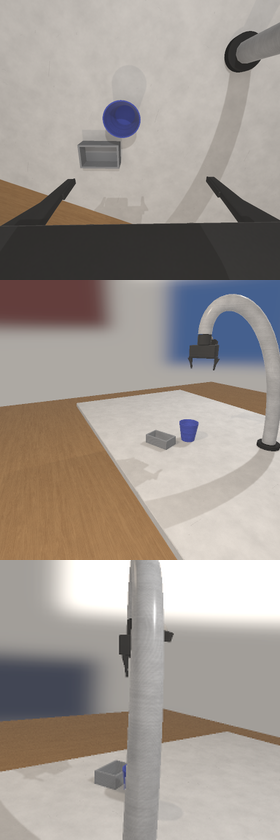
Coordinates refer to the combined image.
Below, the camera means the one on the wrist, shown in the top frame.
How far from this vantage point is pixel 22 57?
379mm

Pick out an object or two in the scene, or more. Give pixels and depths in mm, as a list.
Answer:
- tray [99,154]: 459 mm
- cup [121,119]: 423 mm

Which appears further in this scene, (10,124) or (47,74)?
(10,124)

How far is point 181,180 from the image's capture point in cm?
49.0

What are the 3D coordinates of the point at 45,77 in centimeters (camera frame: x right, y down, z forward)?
(-26.4, -17.3, 39.4)

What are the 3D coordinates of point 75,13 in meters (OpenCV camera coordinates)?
(-0.160, -0.312, 0.350)

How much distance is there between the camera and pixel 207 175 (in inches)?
19.03

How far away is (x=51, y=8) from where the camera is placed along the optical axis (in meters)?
0.347

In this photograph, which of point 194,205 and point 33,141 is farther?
point 194,205

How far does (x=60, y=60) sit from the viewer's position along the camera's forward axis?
1.249 feet

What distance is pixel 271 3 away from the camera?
1.124 feet

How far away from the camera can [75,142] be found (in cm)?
45.0

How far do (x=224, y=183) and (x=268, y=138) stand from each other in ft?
0.642

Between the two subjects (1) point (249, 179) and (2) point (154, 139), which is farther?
(1) point (249, 179)

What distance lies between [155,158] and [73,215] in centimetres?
151.9

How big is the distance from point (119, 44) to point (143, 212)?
0.551 meters

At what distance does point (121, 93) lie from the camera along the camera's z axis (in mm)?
406

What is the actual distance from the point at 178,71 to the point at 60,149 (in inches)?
16.89
